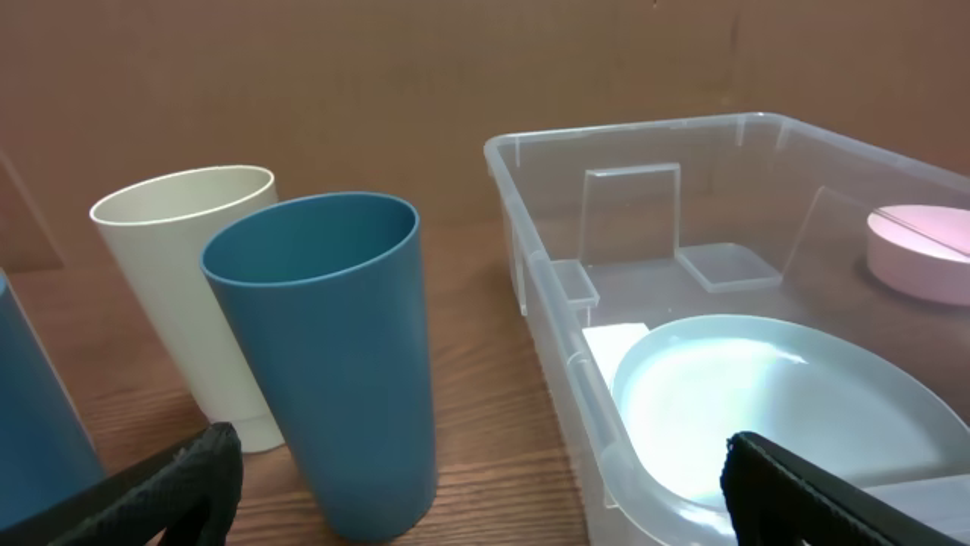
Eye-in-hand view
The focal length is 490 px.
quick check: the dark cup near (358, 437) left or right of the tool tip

Left.

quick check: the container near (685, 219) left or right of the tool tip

Right.

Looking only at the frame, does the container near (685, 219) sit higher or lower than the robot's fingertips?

Higher.

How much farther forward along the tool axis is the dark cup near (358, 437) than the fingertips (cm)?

9.1 cm.

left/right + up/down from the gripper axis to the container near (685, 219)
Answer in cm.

19.6 cm to the right; 9.3 cm down.

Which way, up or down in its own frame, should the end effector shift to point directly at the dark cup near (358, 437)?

Down.

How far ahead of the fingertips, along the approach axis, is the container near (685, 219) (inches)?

15.4 in.

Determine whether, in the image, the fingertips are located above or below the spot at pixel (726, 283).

Below.

